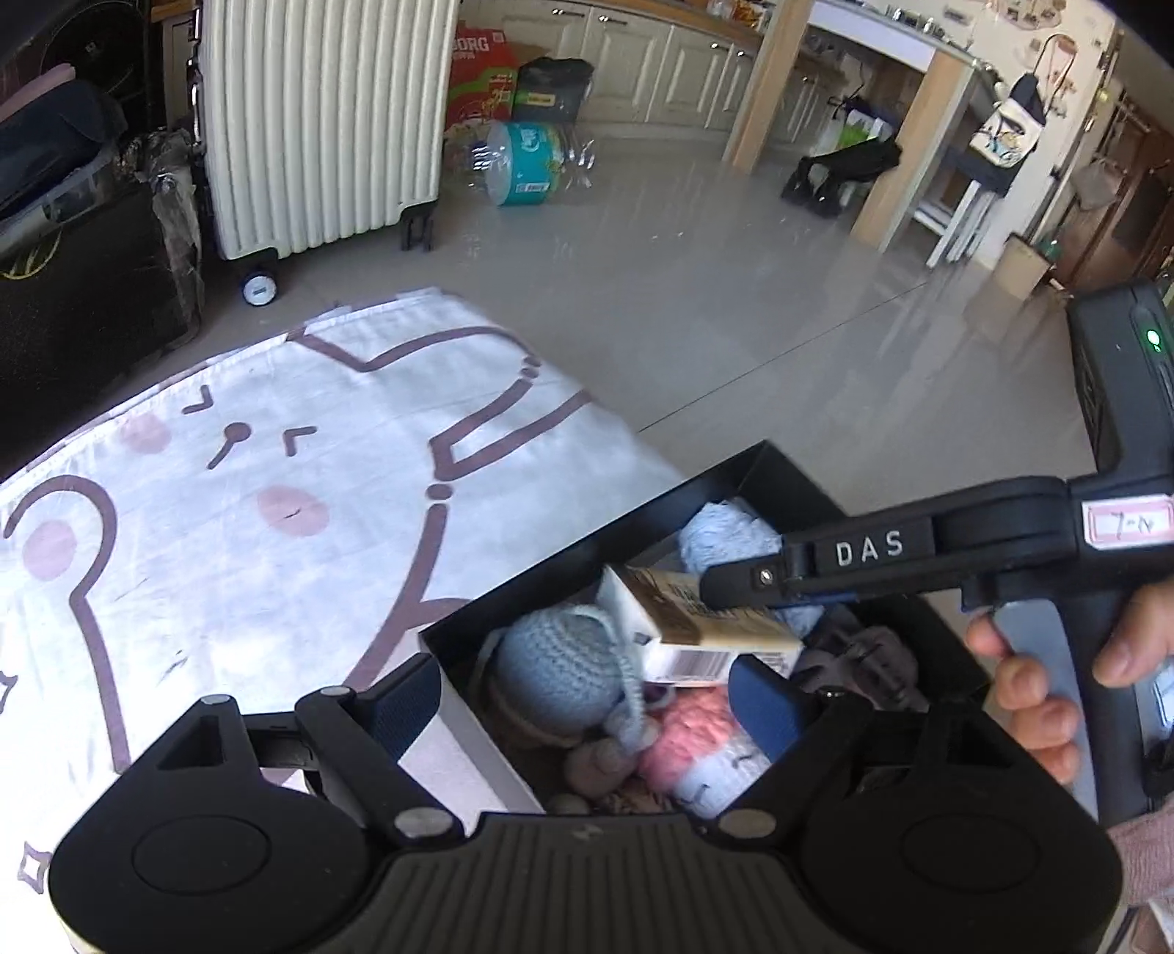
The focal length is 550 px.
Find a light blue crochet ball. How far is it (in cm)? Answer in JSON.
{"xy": [556, 667], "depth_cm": 19.0}
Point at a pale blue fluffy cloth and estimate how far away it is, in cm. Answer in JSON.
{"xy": [723, 534], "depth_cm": 26.1}
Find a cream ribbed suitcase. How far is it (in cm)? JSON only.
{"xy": [320, 100], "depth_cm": 46.8}
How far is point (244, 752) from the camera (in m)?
0.069
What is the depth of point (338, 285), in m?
0.680
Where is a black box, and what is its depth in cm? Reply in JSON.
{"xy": [756, 475], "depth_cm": 28.2}
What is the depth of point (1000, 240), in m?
1.664
